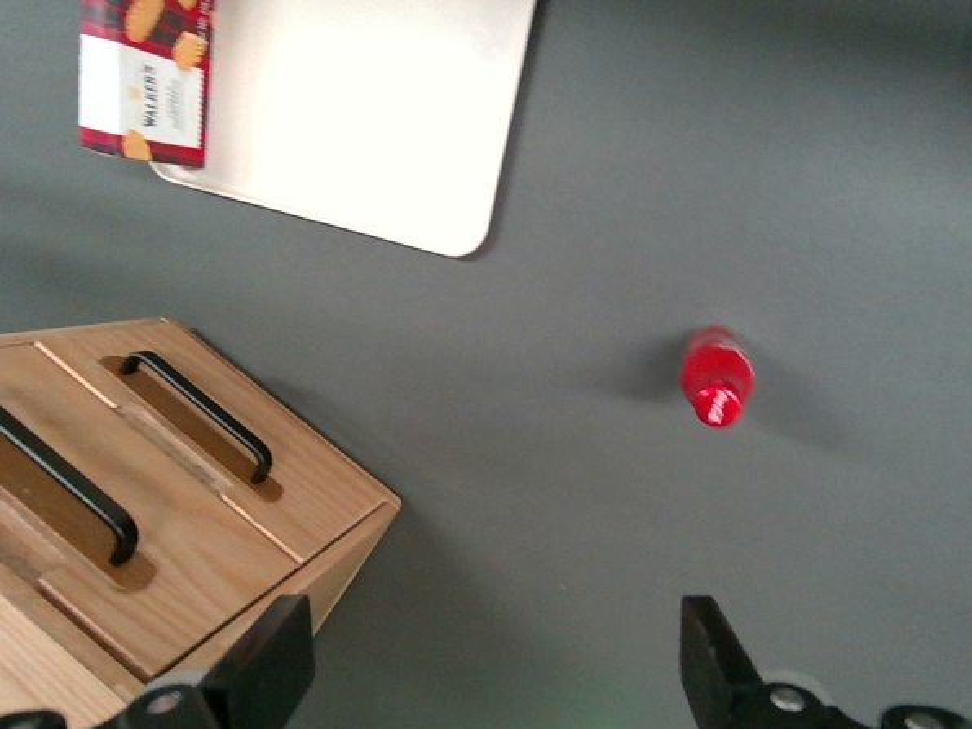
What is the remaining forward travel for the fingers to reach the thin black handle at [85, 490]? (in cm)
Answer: Approx. 26 cm.
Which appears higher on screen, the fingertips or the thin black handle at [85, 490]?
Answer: In the image, the thin black handle at [85, 490] appears higher than the fingertips.
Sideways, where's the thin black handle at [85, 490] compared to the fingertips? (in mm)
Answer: Maybe 289 mm to the left.
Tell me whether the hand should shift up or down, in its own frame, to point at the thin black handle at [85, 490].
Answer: The gripper should go down.
